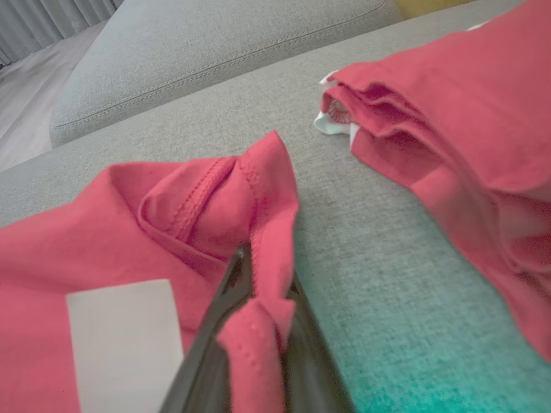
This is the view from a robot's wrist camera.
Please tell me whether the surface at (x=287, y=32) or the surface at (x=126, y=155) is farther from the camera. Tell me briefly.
The surface at (x=287, y=32) is the farther one.
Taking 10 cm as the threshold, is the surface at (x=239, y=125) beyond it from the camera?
yep
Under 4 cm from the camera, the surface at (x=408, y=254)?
nope
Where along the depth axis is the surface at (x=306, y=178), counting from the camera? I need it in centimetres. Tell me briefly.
It's about 12.6 cm away.
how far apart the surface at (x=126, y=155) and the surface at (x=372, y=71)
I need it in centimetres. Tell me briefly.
Roughly 15.0 cm in a straight line.
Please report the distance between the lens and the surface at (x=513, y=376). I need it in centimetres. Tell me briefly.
Maybe 6.7 cm.
